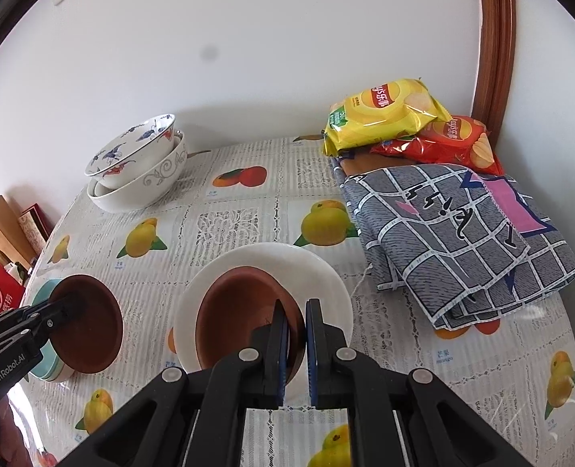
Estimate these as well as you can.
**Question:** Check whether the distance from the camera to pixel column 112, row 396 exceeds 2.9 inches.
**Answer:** yes

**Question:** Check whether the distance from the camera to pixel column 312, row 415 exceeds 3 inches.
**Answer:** yes

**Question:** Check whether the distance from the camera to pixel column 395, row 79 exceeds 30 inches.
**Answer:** no

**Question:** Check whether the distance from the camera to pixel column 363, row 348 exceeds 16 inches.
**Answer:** no

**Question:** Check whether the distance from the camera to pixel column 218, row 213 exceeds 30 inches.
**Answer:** no

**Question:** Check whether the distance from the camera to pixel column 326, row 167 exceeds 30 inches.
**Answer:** no

